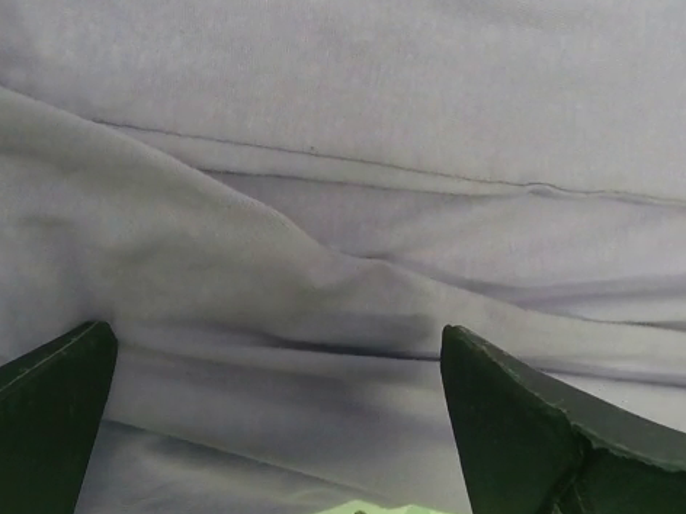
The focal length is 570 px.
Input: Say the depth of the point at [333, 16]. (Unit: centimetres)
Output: Its depth is about 14.8 cm.
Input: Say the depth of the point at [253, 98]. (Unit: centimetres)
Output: The depth is 14.6 cm.
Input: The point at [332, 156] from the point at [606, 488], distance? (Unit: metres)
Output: I'd say 0.102 m.
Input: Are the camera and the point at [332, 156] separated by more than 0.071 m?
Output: Yep.
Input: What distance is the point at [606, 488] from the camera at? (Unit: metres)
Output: Looks like 0.072 m.
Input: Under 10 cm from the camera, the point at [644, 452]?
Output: Yep.
